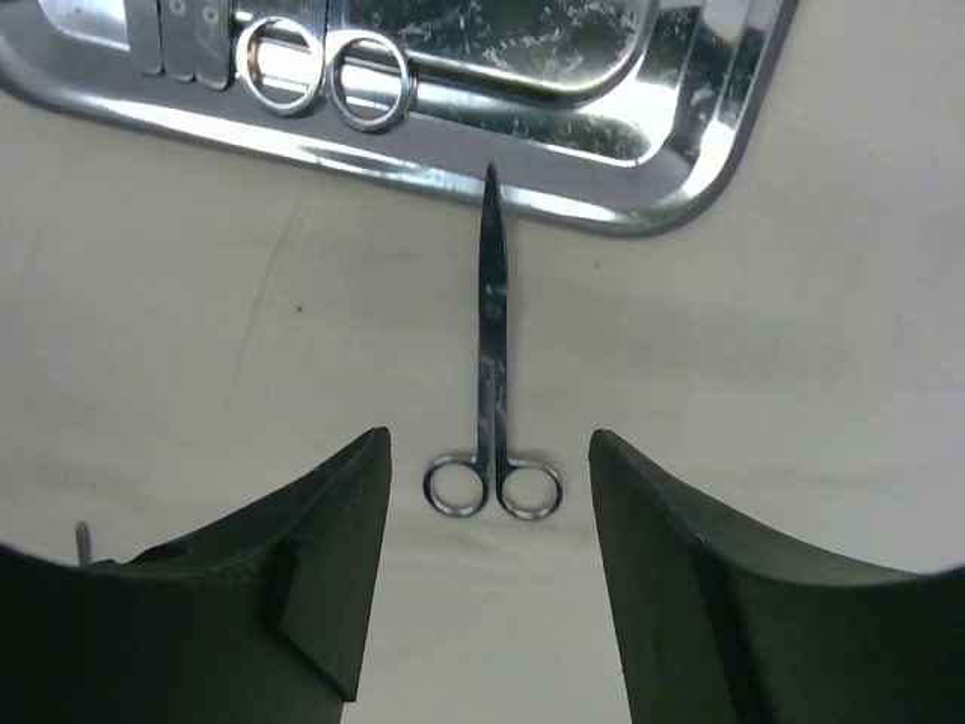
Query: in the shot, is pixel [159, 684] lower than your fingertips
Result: Yes
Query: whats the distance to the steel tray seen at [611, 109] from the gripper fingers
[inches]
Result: About 4.5 inches
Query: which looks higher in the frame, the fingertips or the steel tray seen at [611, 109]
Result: The steel tray seen at [611, 109]
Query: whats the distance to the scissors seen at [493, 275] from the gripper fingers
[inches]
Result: About 3.0 inches
